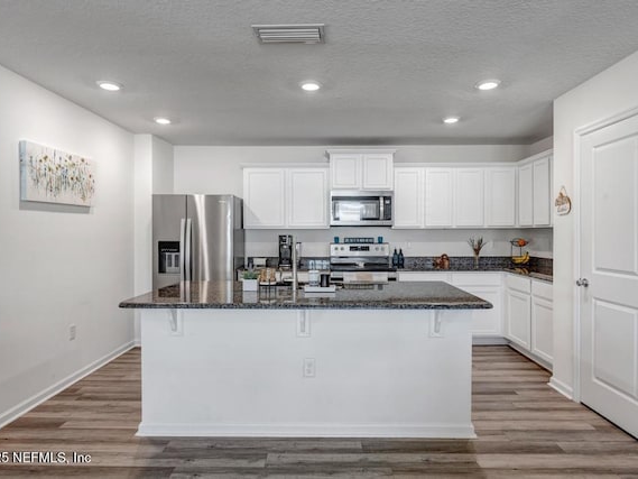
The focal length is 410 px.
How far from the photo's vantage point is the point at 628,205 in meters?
2.67

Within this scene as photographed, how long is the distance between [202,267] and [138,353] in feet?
3.74

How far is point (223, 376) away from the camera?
2670 millimetres

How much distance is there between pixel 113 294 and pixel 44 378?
47.2 inches

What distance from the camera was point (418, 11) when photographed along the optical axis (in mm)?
2164

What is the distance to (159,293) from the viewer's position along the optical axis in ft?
9.09

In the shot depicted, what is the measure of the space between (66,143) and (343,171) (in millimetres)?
2846

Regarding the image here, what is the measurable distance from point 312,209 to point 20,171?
297cm

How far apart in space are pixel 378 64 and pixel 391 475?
2.54 meters

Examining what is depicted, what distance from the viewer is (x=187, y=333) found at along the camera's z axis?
2.69 meters

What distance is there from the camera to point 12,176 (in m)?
3.03

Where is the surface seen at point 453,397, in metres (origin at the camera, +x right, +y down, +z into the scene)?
(0.86, 1.01, 2.64)

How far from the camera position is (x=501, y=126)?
4437mm

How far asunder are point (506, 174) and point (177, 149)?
13.7 ft

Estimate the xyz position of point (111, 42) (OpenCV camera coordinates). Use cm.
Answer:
(-126, -120, 253)

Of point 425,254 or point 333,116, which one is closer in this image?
point 333,116

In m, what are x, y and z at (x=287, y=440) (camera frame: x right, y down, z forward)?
(-0.20, 1.26, 2.60)

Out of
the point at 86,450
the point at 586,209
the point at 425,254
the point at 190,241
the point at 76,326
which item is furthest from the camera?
the point at 425,254

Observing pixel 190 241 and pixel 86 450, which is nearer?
pixel 86 450

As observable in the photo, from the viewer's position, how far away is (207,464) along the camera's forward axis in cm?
234

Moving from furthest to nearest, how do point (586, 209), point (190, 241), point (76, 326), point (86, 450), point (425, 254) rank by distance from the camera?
point (425, 254) > point (190, 241) > point (76, 326) > point (586, 209) > point (86, 450)

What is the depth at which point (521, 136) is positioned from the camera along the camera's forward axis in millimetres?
4911

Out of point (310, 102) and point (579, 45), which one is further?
point (310, 102)
